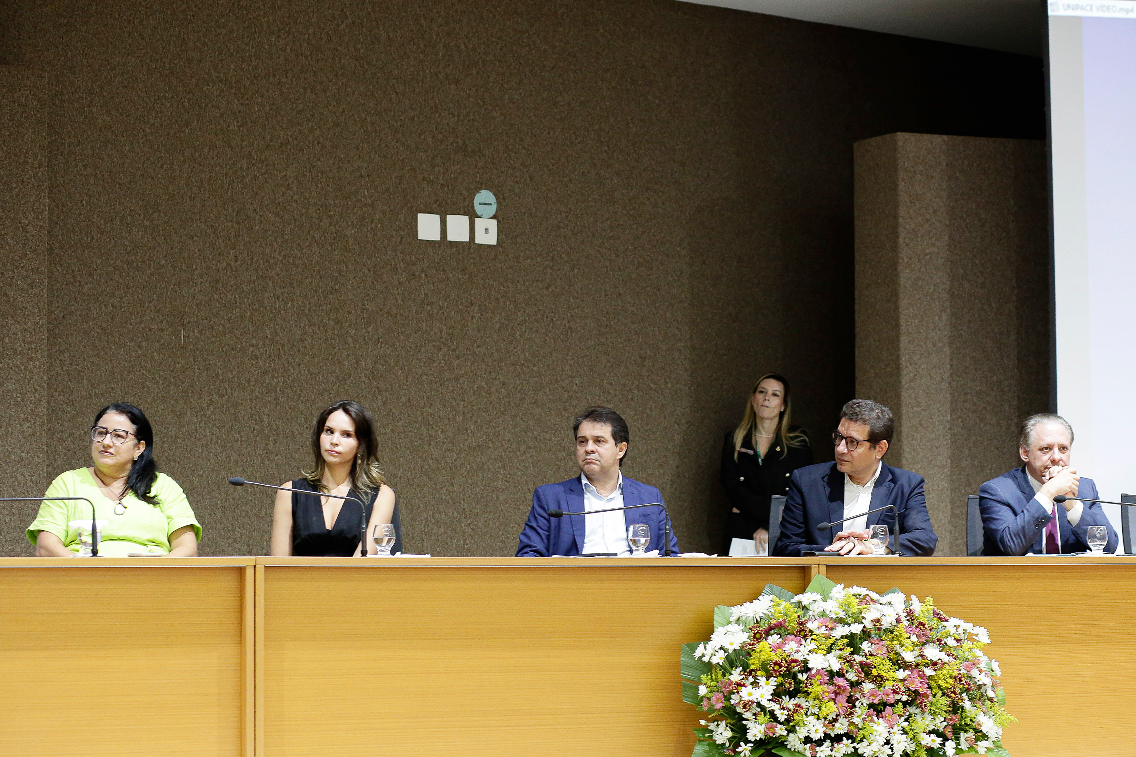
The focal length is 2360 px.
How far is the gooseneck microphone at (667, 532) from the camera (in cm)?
700.8
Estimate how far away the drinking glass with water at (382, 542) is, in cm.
568.4
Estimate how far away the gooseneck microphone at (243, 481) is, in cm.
598.4
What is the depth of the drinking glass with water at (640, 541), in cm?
612.1
